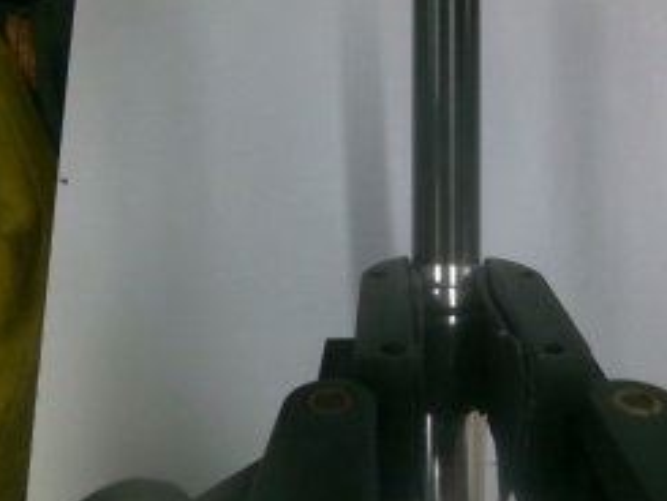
Camera-to-glossy barrel at pixel [445, 110] range?
Answer:
8.5 cm
Less than 10 cm between the lens and pixel [210, 159]?
Answer:
no
For pixel [575, 66] and pixel [458, 363], which is farther from the camera?
Answer:
pixel [575, 66]
Pixel [183, 172]: more than 30 cm from the lens or not?
Answer:
no
what depth is pixel [308, 360] at
Answer:
16.4 cm
From where this photo was taken, how far away is pixel [428, 99]?
Answer:
8.6 cm
Is it more than 10 cm from the camera to pixel [205, 472]?
Answer:
yes
